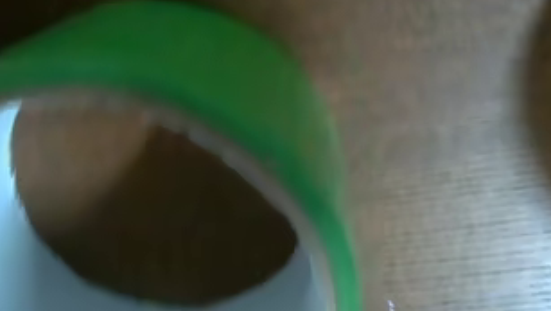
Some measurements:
So how far away from us is the spot at pixel [164, 81] in this picture in inches? Digits only. -> 3.3
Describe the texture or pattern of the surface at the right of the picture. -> Brown with a fine, wood-like grain
Find the depth of the green tape at [194, 49]. Give it in inches. Digits only. -> 3.9
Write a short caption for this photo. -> Close-up of a roll on a tabletop
How far apart, point to point, are the green tape at [194, 49] and the spot at pixel [65, 108] in inches? Digits only. -> 2.1
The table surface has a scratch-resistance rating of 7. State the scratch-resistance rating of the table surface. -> The table surface has a scratch-resistance rating of 7.
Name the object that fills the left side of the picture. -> It is a roll of green tape.
